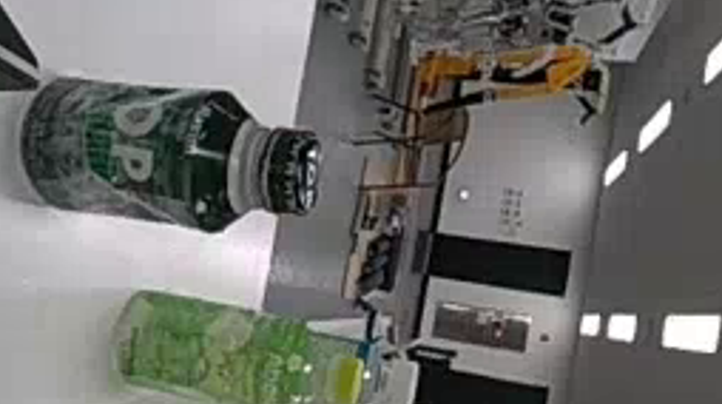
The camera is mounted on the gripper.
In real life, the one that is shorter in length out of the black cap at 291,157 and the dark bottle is the black cap.
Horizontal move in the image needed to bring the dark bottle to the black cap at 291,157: right.
